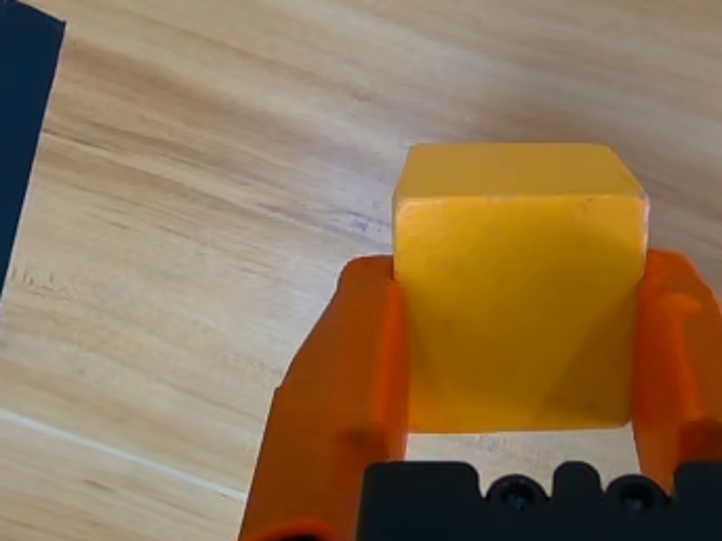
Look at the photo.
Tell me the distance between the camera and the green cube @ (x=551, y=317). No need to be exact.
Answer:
This image doesn't seem to have a green cube in it.
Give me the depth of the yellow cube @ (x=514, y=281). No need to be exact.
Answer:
Close to 0.13 m.
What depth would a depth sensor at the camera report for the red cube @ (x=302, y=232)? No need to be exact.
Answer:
I can't see the red cube here.
